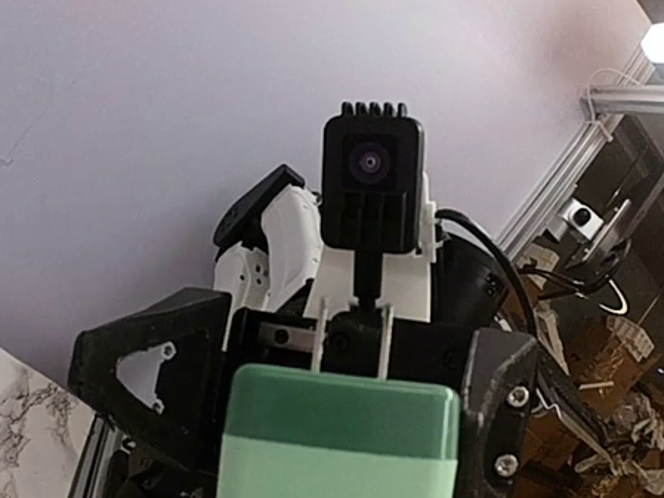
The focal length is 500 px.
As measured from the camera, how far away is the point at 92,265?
1.785 feet

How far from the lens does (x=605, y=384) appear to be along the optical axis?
245.7 centimetres

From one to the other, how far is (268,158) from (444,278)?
363 millimetres

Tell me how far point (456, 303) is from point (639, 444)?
10.660ft

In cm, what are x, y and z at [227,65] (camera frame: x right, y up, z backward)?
(-11.7, 20.8, -53.3)

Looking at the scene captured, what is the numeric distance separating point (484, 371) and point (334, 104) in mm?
495

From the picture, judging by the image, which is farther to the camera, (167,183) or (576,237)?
(576,237)

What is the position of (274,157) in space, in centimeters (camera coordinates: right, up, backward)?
(-6.6, 10.6, -56.9)

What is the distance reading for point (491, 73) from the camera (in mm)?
605

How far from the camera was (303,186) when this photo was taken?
558mm

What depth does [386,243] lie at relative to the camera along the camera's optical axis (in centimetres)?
18.5

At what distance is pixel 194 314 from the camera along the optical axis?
160mm

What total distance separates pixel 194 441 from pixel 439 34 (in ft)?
1.86

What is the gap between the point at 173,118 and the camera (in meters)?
0.53

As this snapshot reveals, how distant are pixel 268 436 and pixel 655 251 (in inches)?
138.87

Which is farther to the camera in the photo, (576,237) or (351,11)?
(576,237)

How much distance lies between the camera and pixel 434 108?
0.60 m

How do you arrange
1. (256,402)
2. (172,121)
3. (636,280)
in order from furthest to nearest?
(636,280) > (172,121) > (256,402)

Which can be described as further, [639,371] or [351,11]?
[639,371]

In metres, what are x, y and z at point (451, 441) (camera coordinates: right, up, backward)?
(0.021, -0.033, -0.080)

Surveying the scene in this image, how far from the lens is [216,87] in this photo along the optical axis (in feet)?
1.76

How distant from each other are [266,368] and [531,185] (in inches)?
25.55

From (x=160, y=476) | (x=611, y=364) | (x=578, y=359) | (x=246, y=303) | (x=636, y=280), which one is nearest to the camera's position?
(x=160, y=476)
